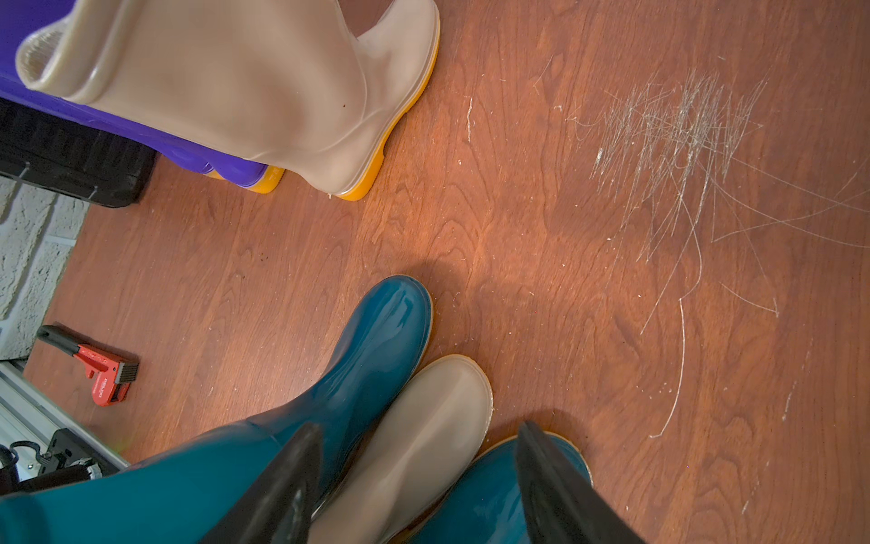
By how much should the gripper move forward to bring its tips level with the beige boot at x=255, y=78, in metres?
0.168 m
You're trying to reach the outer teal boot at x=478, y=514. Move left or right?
Right
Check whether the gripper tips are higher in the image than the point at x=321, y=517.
Yes
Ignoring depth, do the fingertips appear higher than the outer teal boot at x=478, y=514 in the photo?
Yes
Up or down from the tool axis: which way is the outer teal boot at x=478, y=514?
Down
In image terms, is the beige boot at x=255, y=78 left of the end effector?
Yes
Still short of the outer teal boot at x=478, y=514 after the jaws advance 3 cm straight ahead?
Yes
